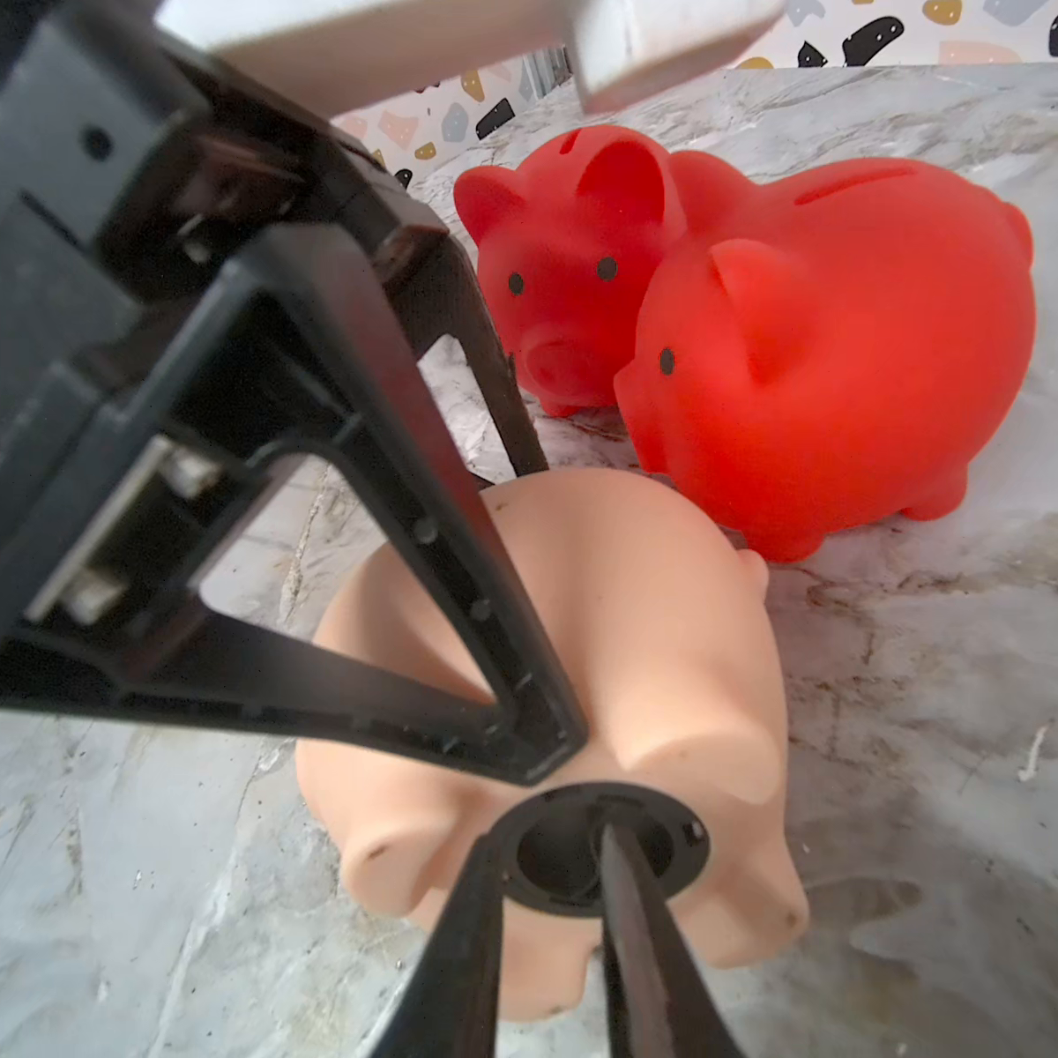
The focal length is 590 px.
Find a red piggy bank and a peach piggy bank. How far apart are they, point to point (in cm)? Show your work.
Red piggy bank: pixel (821, 380), depth ≈ 14.9 cm
Peach piggy bank: pixel (644, 589), depth ≈ 11.2 cm
Gap in the image plane ≈ 6.8 cm
Depth gap = 14.9 - 11.2 = 3.7 cm
Distance = √(gap in the image plane² + depth gap²) = √(6.8² + 3.7²) = 7.7 cm
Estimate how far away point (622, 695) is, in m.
0.098
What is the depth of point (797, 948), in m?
0.147
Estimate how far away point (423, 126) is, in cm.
66.0
